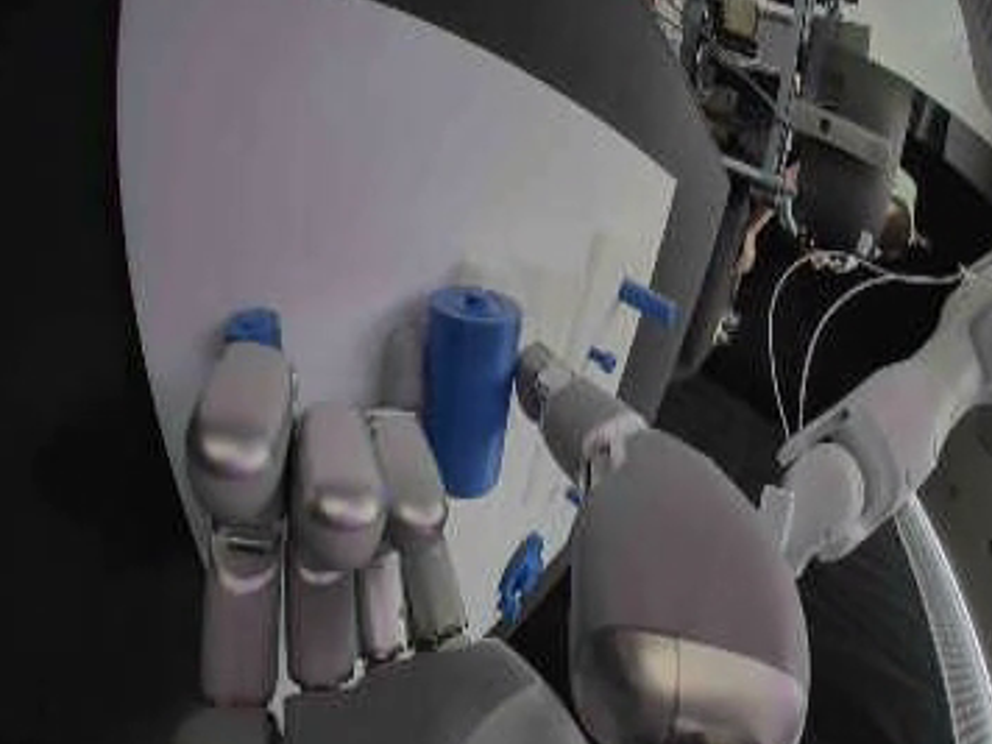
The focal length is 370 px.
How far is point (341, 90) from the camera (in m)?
0.08
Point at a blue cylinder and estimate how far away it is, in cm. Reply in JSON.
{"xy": [469, 332], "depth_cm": 12.7}
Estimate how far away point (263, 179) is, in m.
0.08
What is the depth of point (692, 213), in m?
0.39
